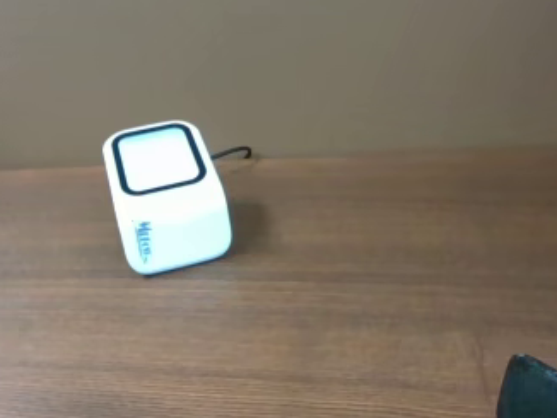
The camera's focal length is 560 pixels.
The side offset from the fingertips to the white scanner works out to 6.0 centimetres to the left.
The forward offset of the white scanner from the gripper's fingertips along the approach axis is 34.9 centimetres.
